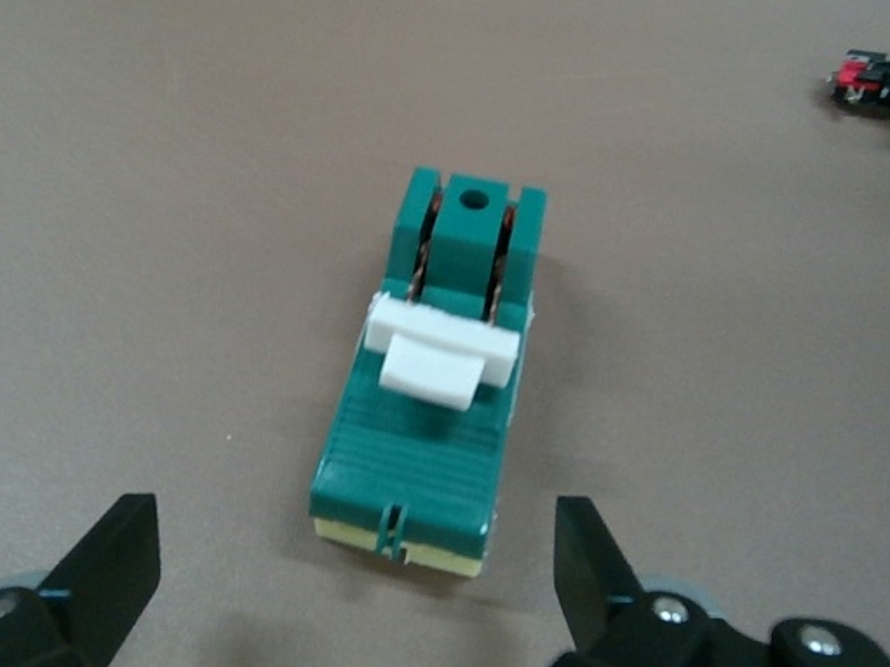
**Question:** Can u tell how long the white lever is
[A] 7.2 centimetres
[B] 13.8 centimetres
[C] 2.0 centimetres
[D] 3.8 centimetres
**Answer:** D

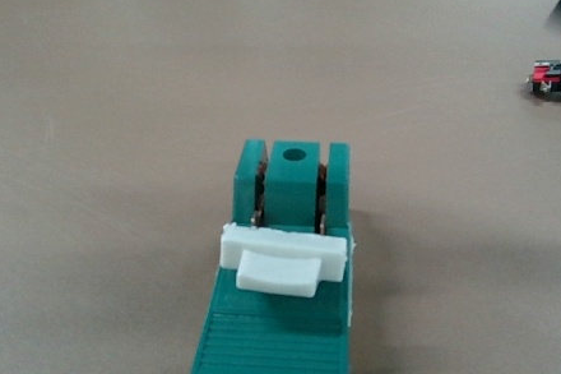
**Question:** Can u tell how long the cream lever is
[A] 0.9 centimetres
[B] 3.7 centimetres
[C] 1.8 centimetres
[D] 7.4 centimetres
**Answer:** B

